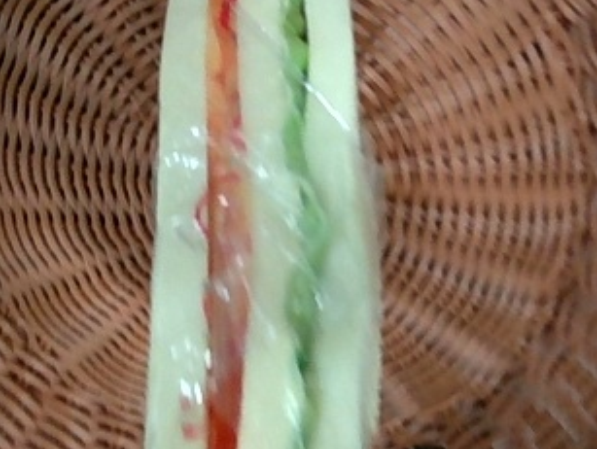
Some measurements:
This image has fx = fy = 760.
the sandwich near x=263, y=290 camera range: 16.0cm.
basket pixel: x=582, y=74
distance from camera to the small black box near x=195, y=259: No small black box in view.
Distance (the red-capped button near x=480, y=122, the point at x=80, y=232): No red-capped button visible.
